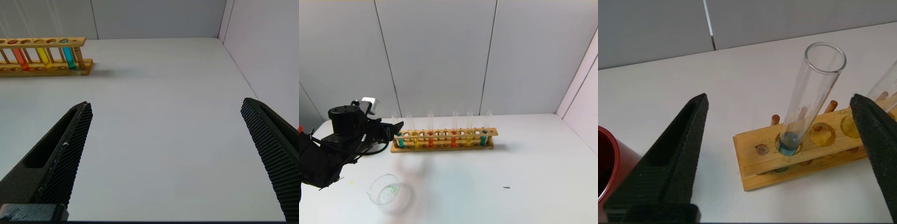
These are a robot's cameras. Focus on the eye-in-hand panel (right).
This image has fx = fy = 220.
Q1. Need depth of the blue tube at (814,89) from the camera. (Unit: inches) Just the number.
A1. 4.1

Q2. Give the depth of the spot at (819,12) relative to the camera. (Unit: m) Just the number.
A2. 0.320

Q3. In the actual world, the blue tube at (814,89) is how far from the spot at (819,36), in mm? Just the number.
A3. 296

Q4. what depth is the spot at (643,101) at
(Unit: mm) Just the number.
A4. 307

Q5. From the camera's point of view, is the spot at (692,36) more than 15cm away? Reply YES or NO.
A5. YES

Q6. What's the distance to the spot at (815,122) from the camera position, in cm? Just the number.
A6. 18.5

